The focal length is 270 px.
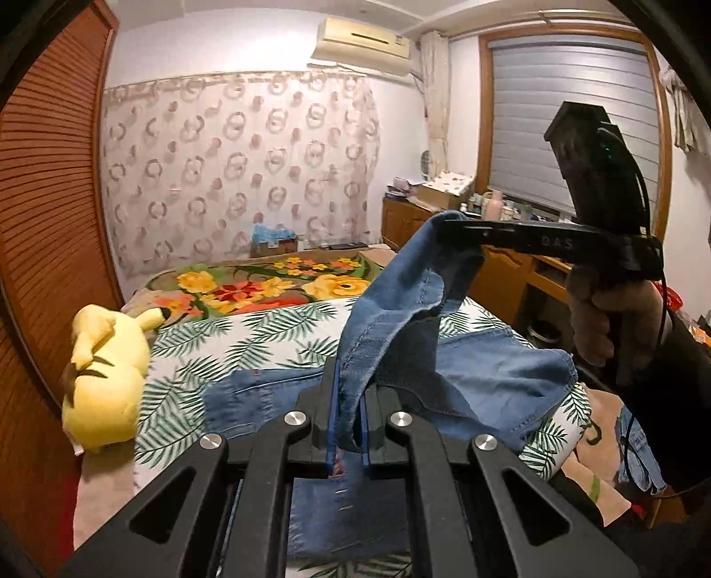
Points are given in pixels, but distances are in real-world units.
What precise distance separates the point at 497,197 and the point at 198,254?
2.166 m

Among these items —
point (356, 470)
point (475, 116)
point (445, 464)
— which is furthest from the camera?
point (475, 116)

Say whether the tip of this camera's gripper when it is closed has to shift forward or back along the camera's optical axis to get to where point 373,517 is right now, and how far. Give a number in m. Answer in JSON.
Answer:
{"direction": "forward", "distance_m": 0.059}

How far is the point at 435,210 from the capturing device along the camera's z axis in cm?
182.6

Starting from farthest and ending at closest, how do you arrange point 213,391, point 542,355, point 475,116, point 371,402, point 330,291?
point 475,116
point 330,291
point 542,355
point 213,391
point 371,402

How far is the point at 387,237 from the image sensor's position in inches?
92.45

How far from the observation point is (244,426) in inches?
10.16

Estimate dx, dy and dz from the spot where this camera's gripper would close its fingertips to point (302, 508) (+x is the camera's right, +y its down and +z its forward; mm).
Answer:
(-41, 154, 59)

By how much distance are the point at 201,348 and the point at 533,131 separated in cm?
212.5

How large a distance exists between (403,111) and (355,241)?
126.7cm

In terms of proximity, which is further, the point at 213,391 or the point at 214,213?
the point at 214,213

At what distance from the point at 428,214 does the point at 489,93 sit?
3.759 feet

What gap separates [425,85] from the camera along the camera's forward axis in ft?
5.755

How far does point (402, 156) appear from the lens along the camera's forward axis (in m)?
2.152

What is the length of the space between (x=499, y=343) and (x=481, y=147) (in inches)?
73.37

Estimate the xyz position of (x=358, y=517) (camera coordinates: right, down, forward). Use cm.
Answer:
(0.9, 19.9, 19.0)

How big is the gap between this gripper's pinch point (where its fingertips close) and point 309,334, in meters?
0.335

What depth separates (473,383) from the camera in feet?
1.164

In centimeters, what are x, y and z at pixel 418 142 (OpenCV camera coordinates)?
(63.4, -140.5, 213.3)

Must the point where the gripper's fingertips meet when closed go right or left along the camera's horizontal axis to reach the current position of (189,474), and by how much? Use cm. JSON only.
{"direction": "left", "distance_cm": 4.1}

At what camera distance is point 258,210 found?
1.886 m

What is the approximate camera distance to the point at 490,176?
68.80 inches

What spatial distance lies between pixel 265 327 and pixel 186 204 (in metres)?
1.670

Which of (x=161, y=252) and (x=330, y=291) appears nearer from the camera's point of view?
(x=330, y=291)

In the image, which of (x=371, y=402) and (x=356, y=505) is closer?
(x=371, y=402)

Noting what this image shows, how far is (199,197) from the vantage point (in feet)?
5.362

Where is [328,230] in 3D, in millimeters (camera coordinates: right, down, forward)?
(-166, -548, 2177)
